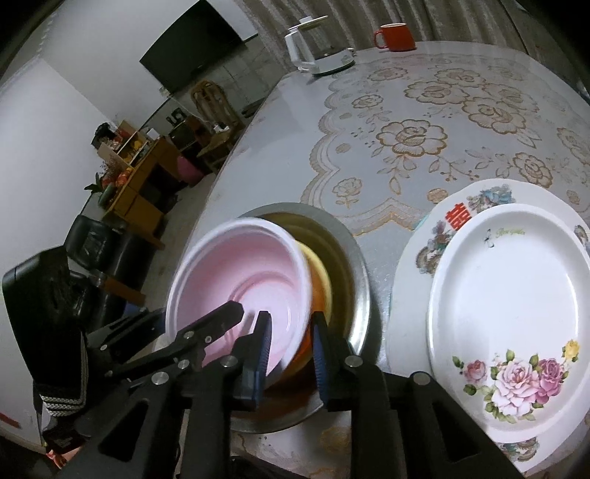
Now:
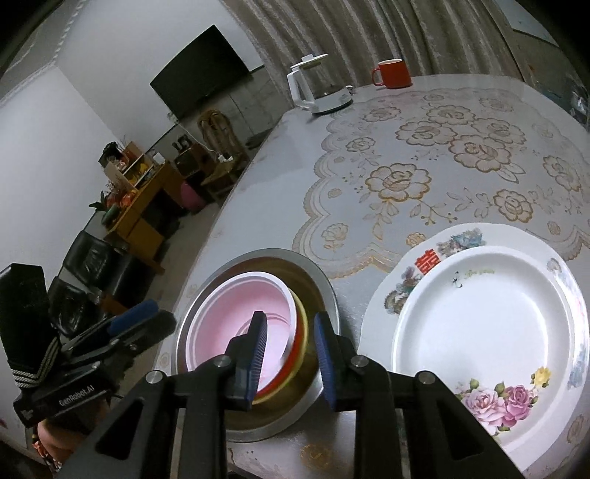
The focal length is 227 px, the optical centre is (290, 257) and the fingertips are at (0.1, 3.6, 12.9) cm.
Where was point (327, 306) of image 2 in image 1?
[353, 264]
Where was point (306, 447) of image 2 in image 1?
[326, 430]
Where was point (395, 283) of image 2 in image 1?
[426, 238]
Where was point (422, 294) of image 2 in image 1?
[456, 252]
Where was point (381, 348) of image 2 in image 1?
[416, 314]
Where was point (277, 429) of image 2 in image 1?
[292, 419]
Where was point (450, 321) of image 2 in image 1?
[483, 285]
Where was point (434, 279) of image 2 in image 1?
[467, 236]
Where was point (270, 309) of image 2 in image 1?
[271, 266]
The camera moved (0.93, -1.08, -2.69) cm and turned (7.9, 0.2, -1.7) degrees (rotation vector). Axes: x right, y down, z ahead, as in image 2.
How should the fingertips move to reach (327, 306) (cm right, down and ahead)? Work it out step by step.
Match in image 1: (353, 264)
Lens distortion: small
Corrected for the turn = (353, 264) rotated by (-7.9, -0.2, 1.7) degrees = (352, 298)
Shift in x = 352 - 327 = 25 px
Pixels from centre = 352 - 290 = 62 px
Depth = (focal length * move right - pixels from centre * move ahead) / shift = (227 * 0.93 - 62 * (-2.69)) / 25 = (211.11 - (-166.78)) / 25 = 377.89 / 25 = 15.1 cm
Right of the camera = (x - centre x) * depth / focal length = (327 - 290) * 15.1 / 227 = 2.5 cm
Down from the camera = (y - centre y) * depth / focal length = (306 - 257) * 15.1 / 227 = 3.3 cm
From the fingertips = (right, down, depth) - fingertips = (2.5, 3.3, 15.1) - (0.1, 3.6, 12.9) = (2.4, -0.3, 2.2) cm
Between the fingers? no
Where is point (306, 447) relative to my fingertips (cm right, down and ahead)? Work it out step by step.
Match in image 1: (326, 430)
Lens distortion: too large to triangulate
Depth by eye ≈ 13.9 cm
Right of the camera ≈ 1.3 cm
Down from the camera ≈ 15.8 cm
From the fingertips = (right, down, depth) - fingertips = (1.3, 15.8, 13.9) - (0.1, 3.6, 12.9) = (1.2, 12.2, 1.0) cm
Between the fingers? no
